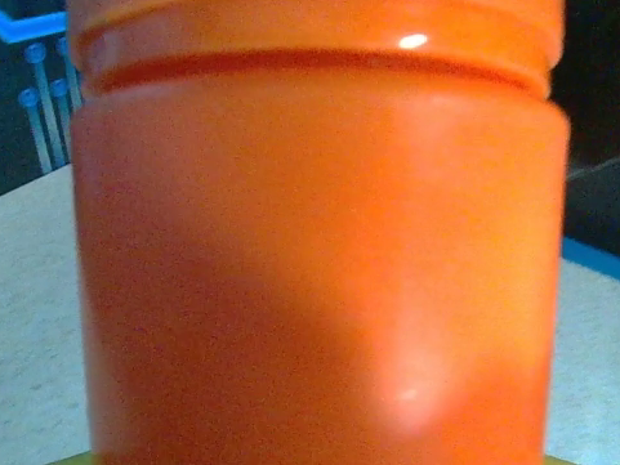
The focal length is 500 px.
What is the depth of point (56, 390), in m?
0.355
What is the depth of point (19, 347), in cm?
37.8
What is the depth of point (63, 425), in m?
0.336
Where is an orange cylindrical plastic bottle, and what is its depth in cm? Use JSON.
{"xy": [321, 156], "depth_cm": 4.2}
